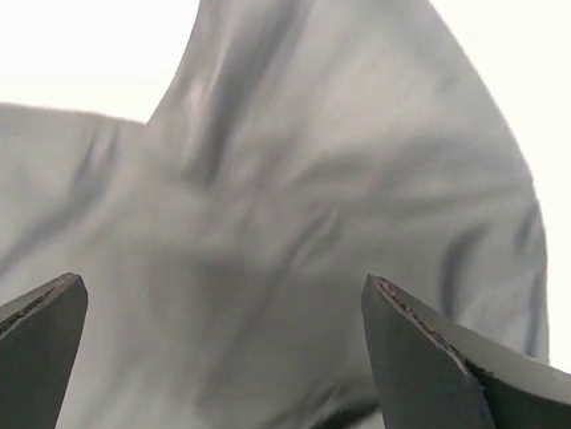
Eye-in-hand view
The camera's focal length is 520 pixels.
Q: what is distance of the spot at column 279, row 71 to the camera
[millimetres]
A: 228 mm.
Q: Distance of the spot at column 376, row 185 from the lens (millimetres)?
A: 236 mm.
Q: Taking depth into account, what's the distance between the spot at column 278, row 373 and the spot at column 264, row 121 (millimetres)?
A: 119 mm.
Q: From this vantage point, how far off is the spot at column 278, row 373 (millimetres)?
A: 249 mm.
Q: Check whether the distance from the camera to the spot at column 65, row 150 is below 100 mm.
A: No.
